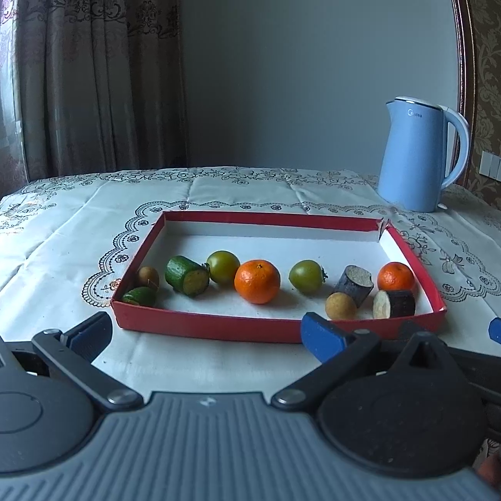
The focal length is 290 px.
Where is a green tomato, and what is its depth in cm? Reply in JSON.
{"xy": [223, 266], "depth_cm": 28.7}
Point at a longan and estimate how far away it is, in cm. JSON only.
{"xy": [149, 277], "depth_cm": 27.7}
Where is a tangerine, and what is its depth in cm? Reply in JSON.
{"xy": [257, 281], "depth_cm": 25.8}
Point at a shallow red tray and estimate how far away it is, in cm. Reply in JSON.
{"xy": [200, 322], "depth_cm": 22.3}
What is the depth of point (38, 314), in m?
0.26
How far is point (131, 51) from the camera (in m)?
1.01
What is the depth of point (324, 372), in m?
0.07
